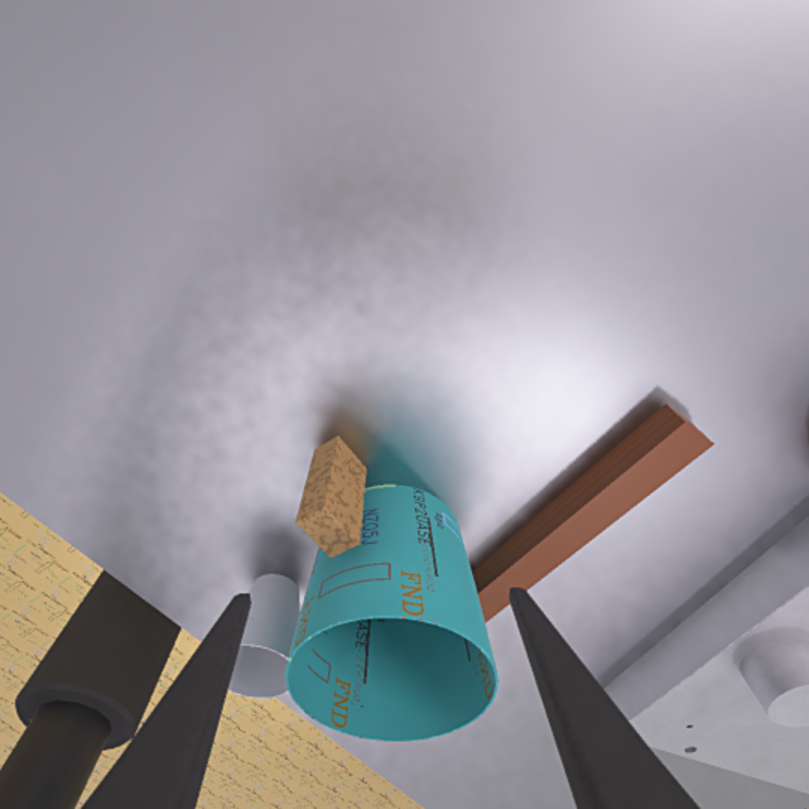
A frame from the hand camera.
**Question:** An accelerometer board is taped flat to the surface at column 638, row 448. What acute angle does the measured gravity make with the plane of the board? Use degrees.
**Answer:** Roughly 1 deg.

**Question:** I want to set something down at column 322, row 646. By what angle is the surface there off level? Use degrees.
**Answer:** Roughly 86 deg.

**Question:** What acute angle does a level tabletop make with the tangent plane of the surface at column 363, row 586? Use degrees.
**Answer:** Roughly 87 deg.

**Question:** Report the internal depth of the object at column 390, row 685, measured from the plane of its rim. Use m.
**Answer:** Roughly 0.08 meters.

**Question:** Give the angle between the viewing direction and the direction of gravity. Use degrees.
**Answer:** Roughly 29 deg.

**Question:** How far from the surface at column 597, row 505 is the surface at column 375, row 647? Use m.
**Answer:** Roughly 0.14 meters.

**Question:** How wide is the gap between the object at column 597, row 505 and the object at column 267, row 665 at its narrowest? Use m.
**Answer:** Roughly 0.07 meters.

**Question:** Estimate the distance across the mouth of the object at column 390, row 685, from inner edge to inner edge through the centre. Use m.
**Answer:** Roughly 0.09 meters.

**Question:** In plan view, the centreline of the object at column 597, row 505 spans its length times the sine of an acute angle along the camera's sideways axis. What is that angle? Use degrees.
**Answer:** Roughly 38 deg.

